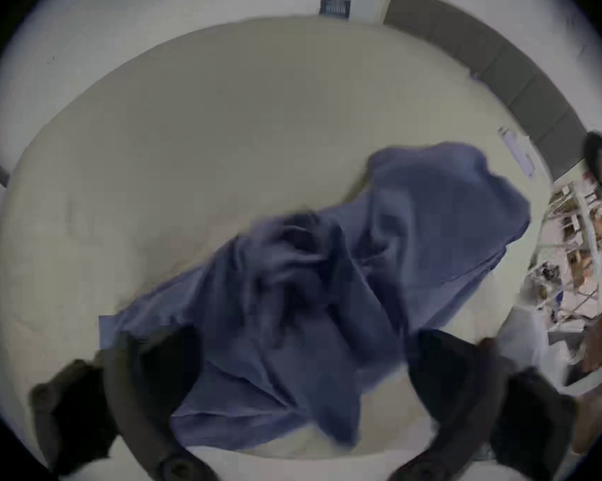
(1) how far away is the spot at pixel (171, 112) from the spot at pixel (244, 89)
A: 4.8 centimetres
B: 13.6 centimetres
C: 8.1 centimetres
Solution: C
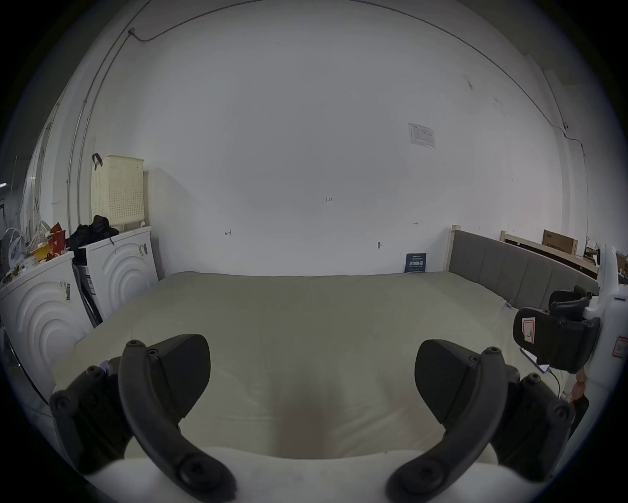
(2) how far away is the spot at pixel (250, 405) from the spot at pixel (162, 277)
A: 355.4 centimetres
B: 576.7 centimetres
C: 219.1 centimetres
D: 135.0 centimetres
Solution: D
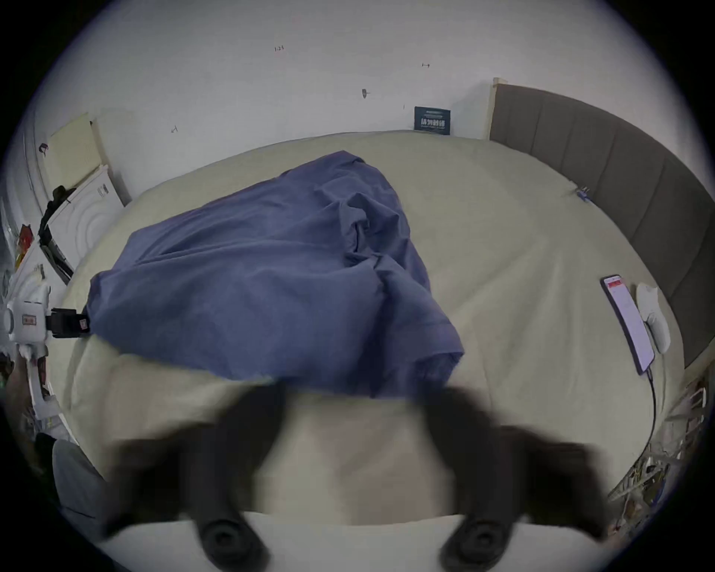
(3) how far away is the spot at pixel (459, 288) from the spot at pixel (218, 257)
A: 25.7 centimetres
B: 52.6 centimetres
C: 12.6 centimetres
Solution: A
